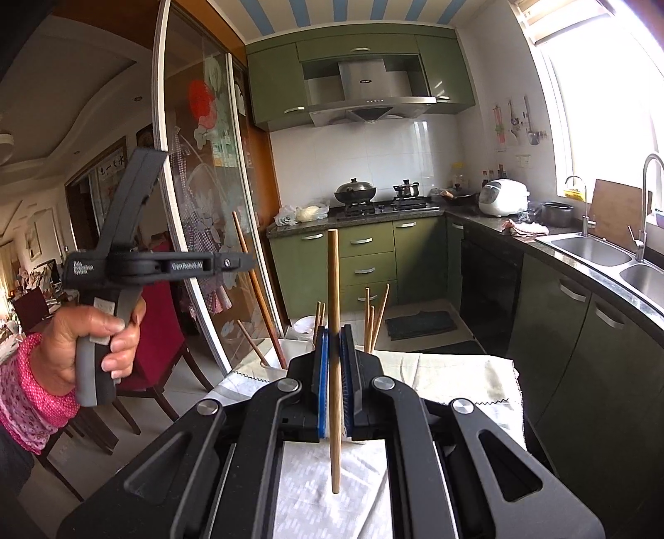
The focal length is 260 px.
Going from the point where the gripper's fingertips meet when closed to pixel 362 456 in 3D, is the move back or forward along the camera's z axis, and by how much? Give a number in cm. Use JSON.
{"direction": "forward", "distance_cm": 17.5}

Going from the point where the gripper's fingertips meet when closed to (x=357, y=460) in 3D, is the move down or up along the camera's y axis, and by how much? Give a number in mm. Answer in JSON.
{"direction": "down", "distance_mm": 236}

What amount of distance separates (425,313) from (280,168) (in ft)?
5.668

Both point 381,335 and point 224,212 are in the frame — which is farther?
point 381,335

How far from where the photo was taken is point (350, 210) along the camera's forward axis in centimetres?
192.6

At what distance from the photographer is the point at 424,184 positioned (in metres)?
2.083

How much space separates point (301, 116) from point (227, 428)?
80.58 inches

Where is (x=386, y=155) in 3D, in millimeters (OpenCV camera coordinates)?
(498, -1027, 2023)

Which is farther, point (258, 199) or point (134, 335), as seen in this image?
point (258, 199)

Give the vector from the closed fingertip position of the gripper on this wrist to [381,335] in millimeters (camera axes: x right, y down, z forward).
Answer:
(367, 404, 1643)

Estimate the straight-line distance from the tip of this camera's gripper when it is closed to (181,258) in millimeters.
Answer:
120

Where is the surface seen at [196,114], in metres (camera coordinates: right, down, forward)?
(-0.618, -0.738, 0.898)

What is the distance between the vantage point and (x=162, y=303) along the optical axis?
107.9cm

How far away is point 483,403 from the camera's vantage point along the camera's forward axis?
33.6cm

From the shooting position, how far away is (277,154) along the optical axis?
81.41 inches

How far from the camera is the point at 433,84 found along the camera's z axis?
143.3 cm

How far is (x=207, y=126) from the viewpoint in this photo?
1.007 meters

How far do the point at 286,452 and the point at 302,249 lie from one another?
1.537 metres

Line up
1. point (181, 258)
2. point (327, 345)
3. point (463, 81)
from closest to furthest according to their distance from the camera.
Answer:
point (327, 345), point (181, 258), point (463, 81)

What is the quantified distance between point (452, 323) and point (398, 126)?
1.695 meters

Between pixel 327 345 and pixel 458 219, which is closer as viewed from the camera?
pixel 327 345

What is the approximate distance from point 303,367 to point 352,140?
88.55 inches

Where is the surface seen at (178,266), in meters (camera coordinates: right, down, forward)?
(-0.106, -0.005, 0.157)

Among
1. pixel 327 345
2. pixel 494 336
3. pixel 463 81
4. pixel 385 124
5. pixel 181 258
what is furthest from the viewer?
pixel 385 124

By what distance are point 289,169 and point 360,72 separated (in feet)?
3.441

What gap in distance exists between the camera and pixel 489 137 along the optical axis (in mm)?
1473

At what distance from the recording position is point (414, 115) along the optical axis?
1.820 m
